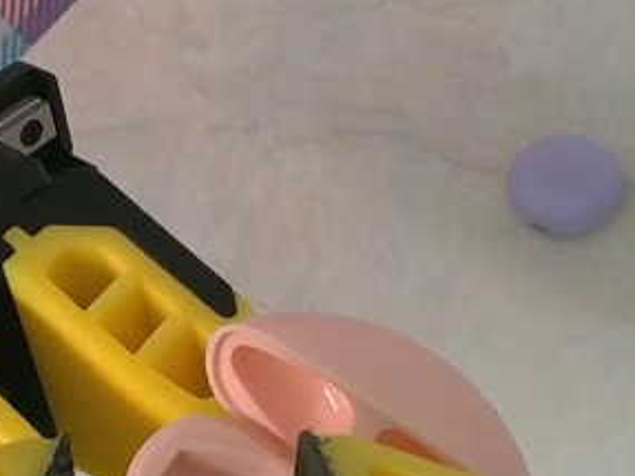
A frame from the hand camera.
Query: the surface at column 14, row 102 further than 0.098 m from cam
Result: Yes
